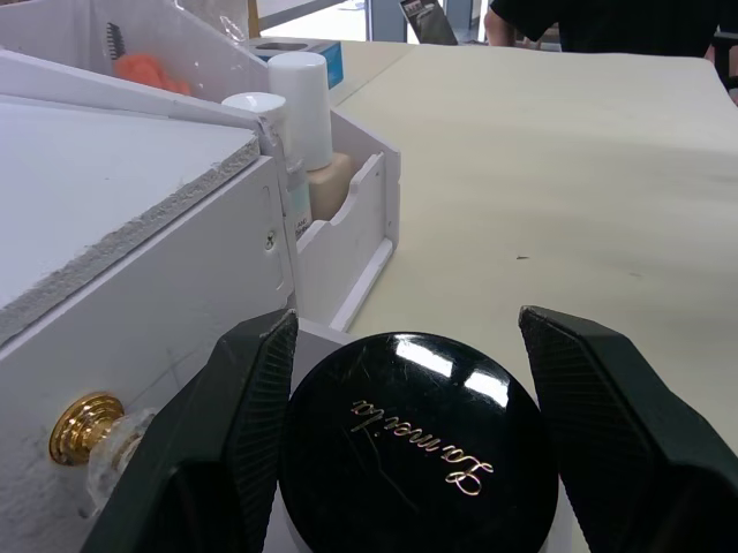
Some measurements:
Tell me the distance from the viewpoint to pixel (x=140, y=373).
97mm.

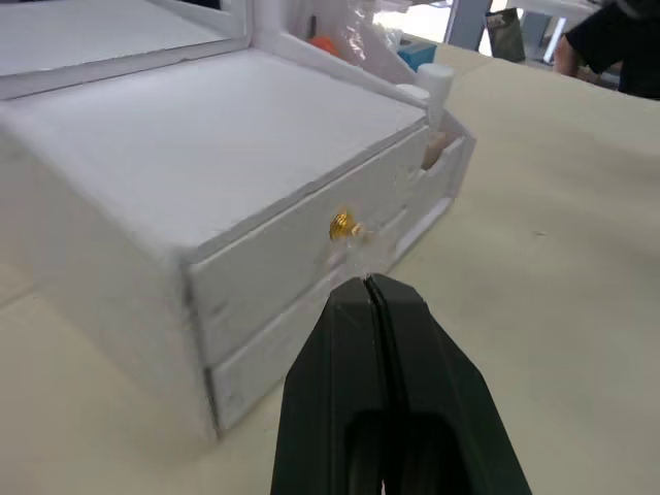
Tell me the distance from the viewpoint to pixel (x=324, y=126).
194mm.

